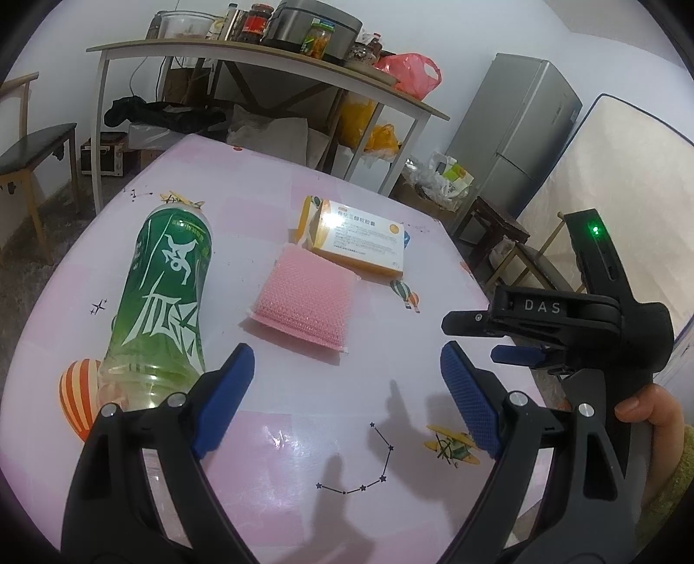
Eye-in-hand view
If a tape measure were stretched from the green bottle at column 166, row 295 to the pink sponge, which way would it unroll in the image, left or right?
A: left
B: right
B
If a tracker's offset is estimated x minus true x (rightward positive), and it put the estimate on the pink sponge when the truth was the green bottle at column 166, row 295, is the offset positive or negative?
A: negative
B: positive
B
